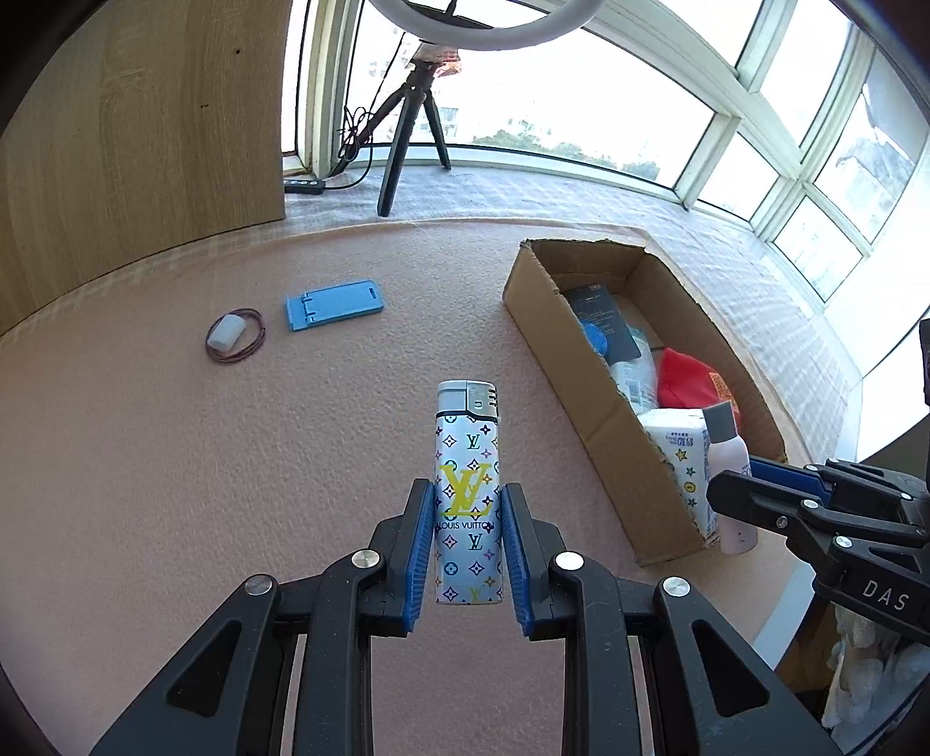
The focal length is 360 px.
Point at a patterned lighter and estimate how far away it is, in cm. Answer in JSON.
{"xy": [469, 576], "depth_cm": 10.5}
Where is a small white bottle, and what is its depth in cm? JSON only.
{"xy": [728, 452], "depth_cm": 11.8}
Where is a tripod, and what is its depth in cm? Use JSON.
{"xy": [414, 93], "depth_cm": 29.2}
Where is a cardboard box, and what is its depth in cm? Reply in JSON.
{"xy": [654, 300], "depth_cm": 32.7}
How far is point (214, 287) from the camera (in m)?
0.251
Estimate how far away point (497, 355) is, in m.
0.276
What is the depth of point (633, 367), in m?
0.256
